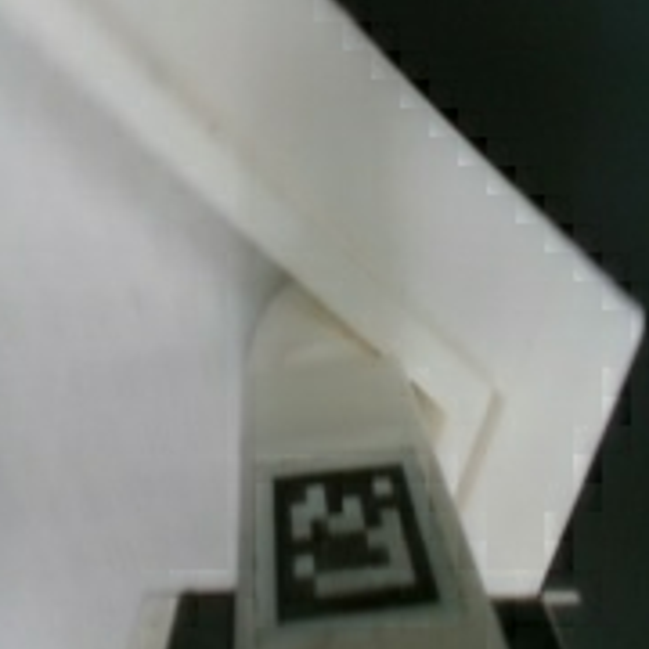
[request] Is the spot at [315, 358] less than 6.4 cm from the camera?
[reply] nope
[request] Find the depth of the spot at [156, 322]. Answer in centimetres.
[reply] about 13.3 cm
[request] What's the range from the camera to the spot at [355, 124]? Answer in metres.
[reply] about 0.103 m
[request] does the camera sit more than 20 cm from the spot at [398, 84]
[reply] nope
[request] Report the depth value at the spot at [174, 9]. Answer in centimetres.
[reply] about 9.8 cm
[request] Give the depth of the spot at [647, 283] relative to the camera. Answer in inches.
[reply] about 5.6 in
